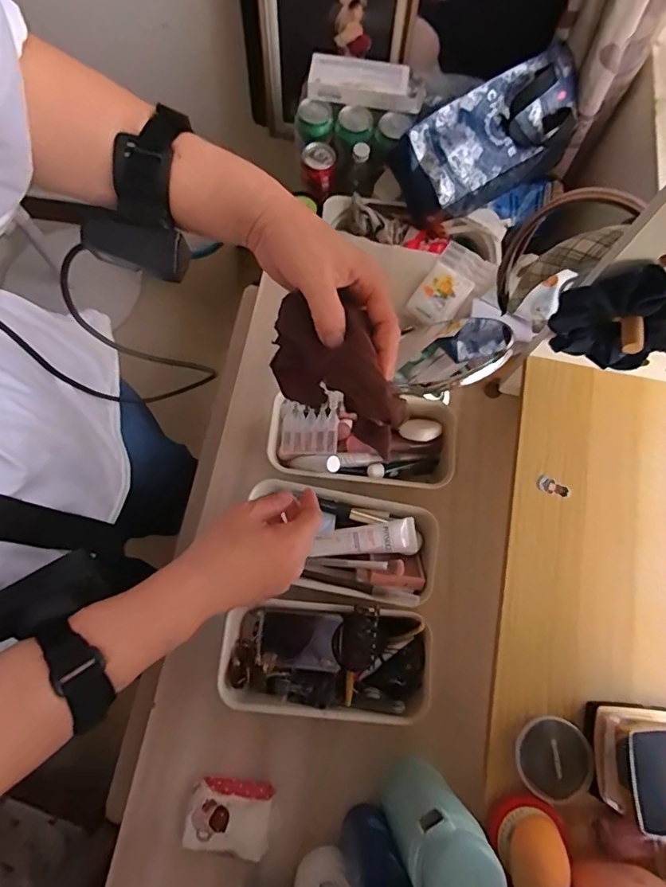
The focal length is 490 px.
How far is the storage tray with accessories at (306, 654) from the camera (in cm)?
47.7
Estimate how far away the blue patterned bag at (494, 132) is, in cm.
77.4
